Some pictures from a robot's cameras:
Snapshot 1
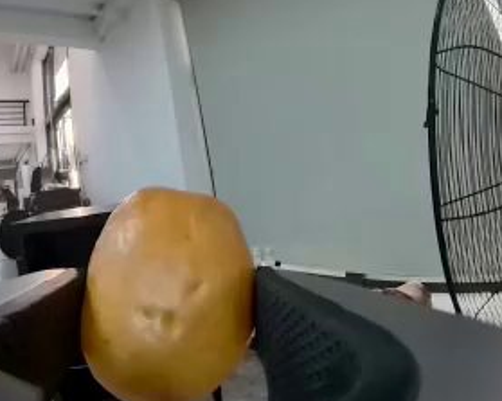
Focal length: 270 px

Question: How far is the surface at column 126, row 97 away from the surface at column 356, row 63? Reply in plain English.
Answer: The real-world distance between the surface at column 126, row 97 and the surface at column 356, row 63 is approximately 1.94 metres.

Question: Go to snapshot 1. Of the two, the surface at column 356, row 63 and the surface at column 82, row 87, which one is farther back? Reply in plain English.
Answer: Between the surface at column 356, row 63 and the surface at column 82, row 87, the more distant from the lens is the surface at column 82, row 87.

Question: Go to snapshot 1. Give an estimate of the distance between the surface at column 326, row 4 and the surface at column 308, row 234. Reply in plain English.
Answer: Measured point to point, the surface at column 326, row 4 and the surface at column 308, row 234 are 1.28 metres apart.

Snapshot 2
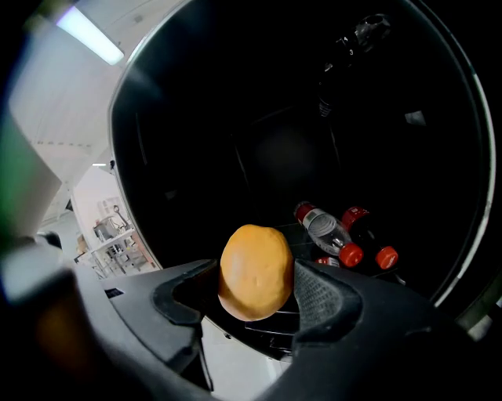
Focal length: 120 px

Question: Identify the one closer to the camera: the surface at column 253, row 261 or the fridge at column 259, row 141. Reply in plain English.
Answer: Between the surface at column 253, row 261 and the fridge at column 259, row 141, the one more in the foreground is the surface at column 253, row 261.

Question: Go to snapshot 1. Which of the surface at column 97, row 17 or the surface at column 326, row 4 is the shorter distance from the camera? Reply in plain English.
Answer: Of the surface at column 97, row 17 and the surface at column 326, row 4, the camera is closer to the surface at column 326, row 4.

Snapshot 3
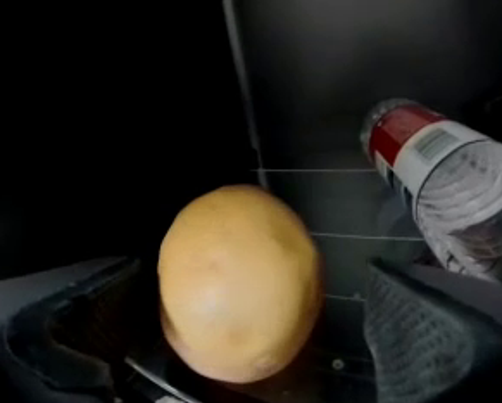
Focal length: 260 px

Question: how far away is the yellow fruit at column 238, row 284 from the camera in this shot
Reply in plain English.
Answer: The camera depth at the yellow fruit at column 238, row 284 is 0.08 metres.

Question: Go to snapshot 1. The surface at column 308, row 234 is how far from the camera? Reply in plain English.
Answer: The surface at column 308, row 234 lies at roughly 1.69 metres from the camera.

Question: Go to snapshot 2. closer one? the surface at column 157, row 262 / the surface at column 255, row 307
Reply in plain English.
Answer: Of the surface at column 157, row 262 and the surface at column 255, row 307, the lower depth value goes to the surface at column 255, row 307.

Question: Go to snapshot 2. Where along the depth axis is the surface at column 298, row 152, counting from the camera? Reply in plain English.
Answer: The surface at column 298, row 152 appears at a camera distance of 0.31 metres.

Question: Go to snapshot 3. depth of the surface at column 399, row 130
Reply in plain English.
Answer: The distance between the lens and the surface at column 399, row 130 is 0.17 metres.

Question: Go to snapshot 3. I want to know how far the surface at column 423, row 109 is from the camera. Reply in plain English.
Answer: Relative to the camera, the surface at column 423, row 109 sits at a depth of 0.17 metres.

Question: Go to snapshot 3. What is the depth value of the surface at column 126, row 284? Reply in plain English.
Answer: The z-distance from the camera to the surface at column 126, row 284 is 0.08 metres.

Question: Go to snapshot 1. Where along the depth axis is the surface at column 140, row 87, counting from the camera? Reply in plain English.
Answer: Relative to the camera, the surface at column 140, row 87 sits at a depth of 2.02 metres.

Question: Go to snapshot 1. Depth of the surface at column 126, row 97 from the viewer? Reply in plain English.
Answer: The surface at column 126, row 97 has a depth from the camera of 2.20 metres.

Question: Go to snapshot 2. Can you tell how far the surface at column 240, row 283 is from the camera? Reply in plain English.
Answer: Judging by eye, the surface at column 240, row 283 is 0.08 metres from the camera.

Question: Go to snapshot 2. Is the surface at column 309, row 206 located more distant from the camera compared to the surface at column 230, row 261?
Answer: yes

